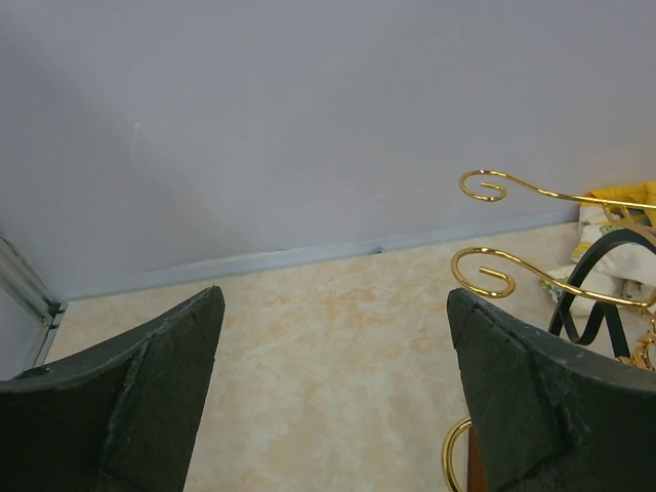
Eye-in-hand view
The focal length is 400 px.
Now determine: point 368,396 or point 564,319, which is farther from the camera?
point 368,396

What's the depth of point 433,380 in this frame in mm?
490 mm

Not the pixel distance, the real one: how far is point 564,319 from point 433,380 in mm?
171 mm

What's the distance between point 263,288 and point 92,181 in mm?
279 mm

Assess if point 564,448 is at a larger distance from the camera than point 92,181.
no

